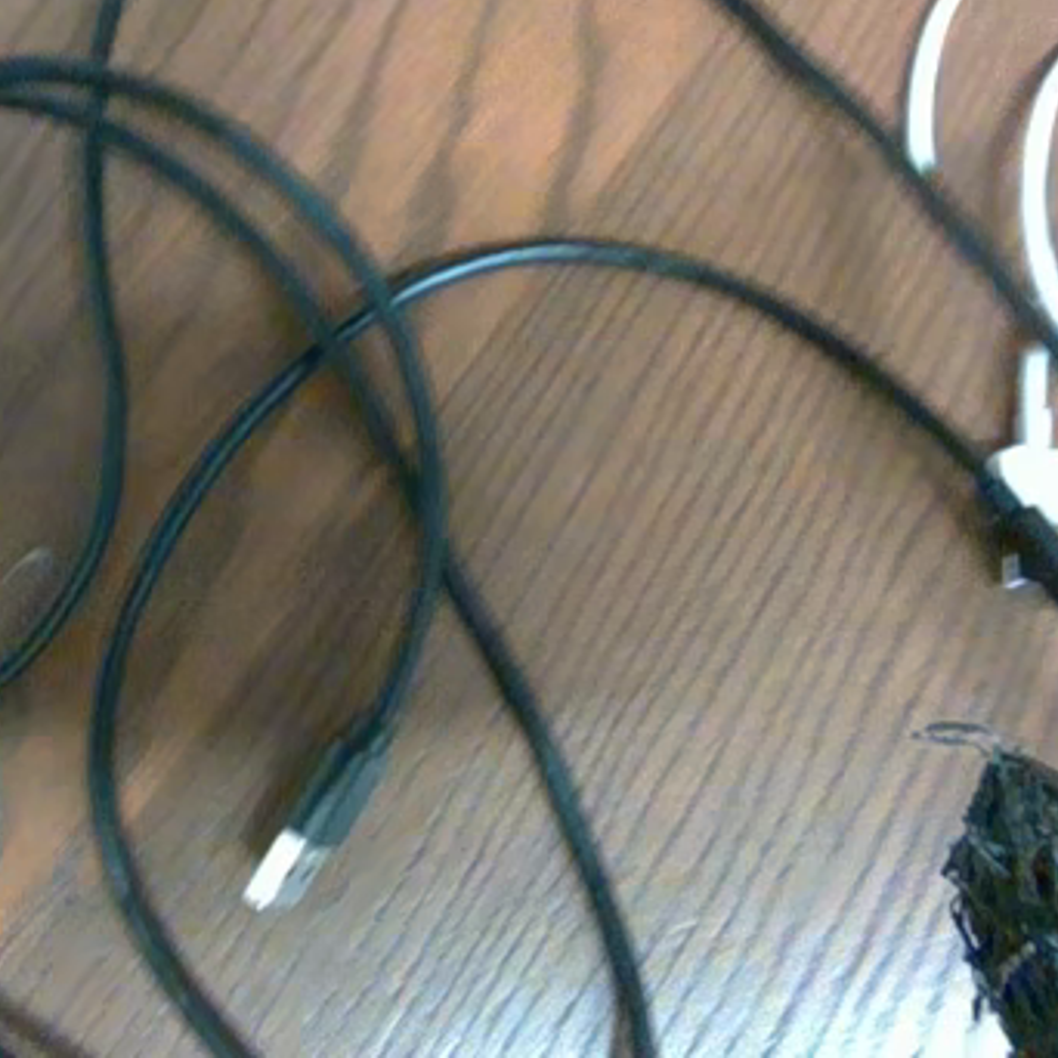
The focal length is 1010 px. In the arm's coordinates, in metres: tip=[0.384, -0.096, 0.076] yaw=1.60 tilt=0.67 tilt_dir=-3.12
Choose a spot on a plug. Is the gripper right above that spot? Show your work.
Plug: at (335, 796)
Spot straight below the gripper: (436, 811)
Offset right in the picture ~ -0.016 m
Offset up in the picture ~ 0.002 m
Picture right, in the arm's axes = (cos(yaw), sin(yaw)) = (cos(1.60), sin(1.60)) = (-0.029, 1.000)
Picture up, in the arm's axes = (-sin(yaw), cos(yaw)) = (-1.000, -0.029)
Move = offset right * picture right + offset up * picture up = -0.016 * (-0.029, 1.000) + 0.002 * (-1.000, -0.029) = (-0.002, -0.016) m
New position = tip + move = (0.384, -0.096) + (-0.002, -0.016) = (0.382, -0.112) m
Distance to move = sqrt((-0.002)**2 + (-0.016)**2) = 0.016 m
Lined up (within 0.02 m)? 0.016 < 0.02, so yes
